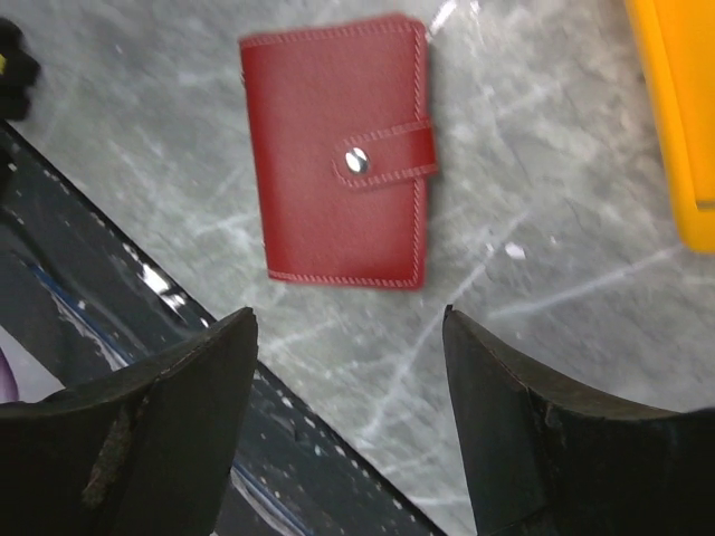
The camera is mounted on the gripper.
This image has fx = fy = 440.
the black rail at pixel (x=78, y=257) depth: 258 millimeters.
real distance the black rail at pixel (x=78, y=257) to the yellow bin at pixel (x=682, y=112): 297 millimeters.
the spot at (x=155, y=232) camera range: 239 millimeters.
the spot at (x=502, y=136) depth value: 175 millimeters.
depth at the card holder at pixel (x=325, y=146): 178 millimeters.
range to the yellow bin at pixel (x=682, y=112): 126 millimeters.
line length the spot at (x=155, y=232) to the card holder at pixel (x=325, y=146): 120 millimeters.
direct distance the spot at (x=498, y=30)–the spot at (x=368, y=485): 226 millimeters.
